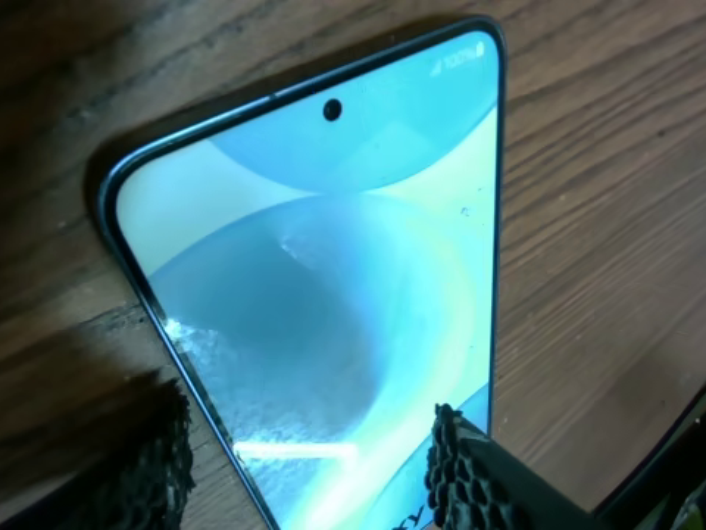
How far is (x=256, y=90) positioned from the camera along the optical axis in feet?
0.239

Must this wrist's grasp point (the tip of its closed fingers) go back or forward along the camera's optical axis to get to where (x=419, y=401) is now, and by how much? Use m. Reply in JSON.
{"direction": "forward", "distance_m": 0.037}

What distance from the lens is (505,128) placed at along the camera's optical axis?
112 millimetres

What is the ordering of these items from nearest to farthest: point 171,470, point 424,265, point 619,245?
point 171,470, point 424,265, point 619,245

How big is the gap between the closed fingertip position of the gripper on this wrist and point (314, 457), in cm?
2.4

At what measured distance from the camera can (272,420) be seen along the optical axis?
0.333 feet

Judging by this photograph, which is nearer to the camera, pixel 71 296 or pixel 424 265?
pixel 71 296

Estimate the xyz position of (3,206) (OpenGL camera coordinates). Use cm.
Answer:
(-4.6, 0.8, -5.9)

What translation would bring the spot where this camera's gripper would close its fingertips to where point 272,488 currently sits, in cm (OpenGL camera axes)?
(-1.0, -1.9, -1.6)

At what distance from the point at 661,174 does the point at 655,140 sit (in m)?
0.019

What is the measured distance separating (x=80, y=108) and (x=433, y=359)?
0.326 ft

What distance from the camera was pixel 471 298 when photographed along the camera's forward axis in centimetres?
12.6

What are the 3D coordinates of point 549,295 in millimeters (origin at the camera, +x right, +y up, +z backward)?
(64, -10, -163)

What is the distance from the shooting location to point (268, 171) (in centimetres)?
7.6

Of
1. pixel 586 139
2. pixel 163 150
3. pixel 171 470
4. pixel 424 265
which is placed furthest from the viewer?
pixel 586 139

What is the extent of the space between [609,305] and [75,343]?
19.1 centimetres

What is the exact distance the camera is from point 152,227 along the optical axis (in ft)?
0.226

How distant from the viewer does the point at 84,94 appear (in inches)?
2.33

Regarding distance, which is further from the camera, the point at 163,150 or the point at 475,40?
the point at 475,40

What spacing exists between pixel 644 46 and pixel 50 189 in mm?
144

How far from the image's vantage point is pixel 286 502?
11.7cm

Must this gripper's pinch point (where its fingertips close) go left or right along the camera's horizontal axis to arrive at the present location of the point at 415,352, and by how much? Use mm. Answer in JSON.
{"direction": "right", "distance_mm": 24}

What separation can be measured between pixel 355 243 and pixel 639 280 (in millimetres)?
159

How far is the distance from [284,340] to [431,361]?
0.161ft

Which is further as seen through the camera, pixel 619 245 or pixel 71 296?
pixel 619 245

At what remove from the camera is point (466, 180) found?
0.347 feet

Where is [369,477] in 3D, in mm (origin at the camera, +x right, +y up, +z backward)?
(4, -60, -134)
